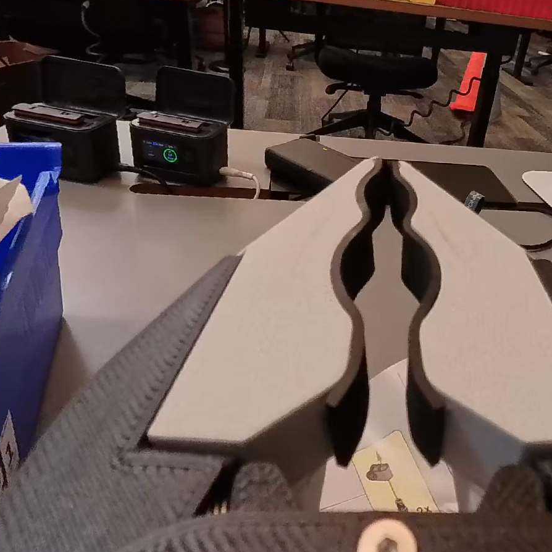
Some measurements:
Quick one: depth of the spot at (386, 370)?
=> 0.287 meters.
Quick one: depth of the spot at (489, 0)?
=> 1.421 meters.
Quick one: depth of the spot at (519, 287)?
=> 0.082 meters.
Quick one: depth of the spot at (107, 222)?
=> 0.424 meters.
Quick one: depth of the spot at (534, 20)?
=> 1.389 meters.
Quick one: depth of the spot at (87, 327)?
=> 0.329 meters.
